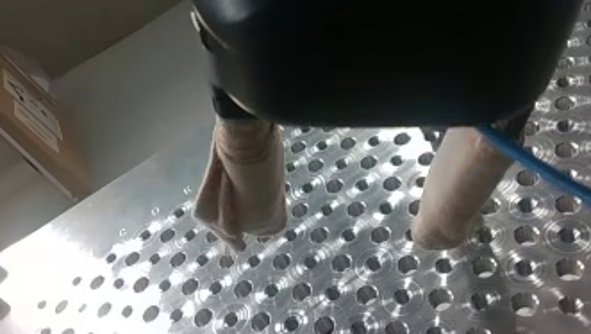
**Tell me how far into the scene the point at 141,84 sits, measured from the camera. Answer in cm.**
191.5cm

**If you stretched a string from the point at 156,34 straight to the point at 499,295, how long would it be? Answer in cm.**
216.4cm

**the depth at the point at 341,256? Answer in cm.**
22.4cm

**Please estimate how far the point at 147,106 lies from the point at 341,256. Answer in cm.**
167.0cm

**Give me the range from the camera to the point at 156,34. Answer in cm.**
218.2cm

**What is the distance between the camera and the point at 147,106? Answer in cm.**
180.0cm

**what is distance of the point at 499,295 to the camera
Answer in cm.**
18.5cm

